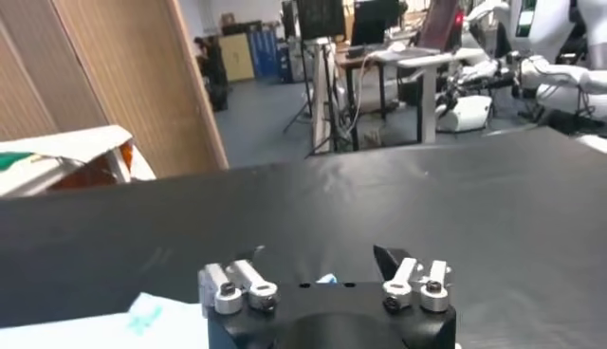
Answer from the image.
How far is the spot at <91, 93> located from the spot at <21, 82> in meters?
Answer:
0.58 m
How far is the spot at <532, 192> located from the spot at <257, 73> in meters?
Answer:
6.57 m
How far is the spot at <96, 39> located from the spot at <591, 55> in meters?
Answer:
2.30 m
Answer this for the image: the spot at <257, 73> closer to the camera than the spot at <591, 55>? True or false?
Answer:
False
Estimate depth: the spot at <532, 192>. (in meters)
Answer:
0.38 m
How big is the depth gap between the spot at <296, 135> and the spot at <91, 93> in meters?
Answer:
1.71 m
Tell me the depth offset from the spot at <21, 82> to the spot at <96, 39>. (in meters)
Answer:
-0.26 m
